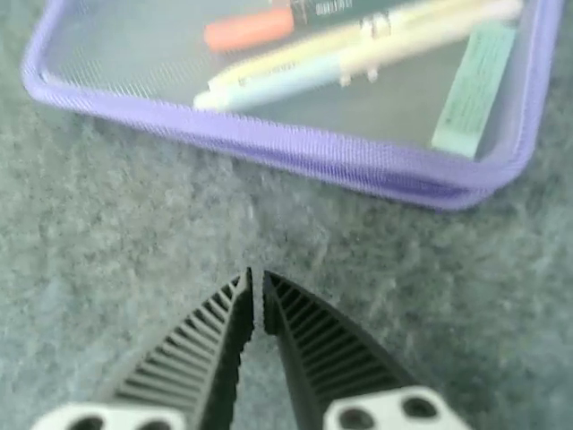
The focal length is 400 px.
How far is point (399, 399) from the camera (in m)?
0.075
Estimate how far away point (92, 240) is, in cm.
17.1
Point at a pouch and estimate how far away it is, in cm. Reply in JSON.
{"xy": [128, 62], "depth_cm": 19.5}
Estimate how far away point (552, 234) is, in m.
0.148
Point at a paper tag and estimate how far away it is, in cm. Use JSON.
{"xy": [462, 121], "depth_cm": 15.0}
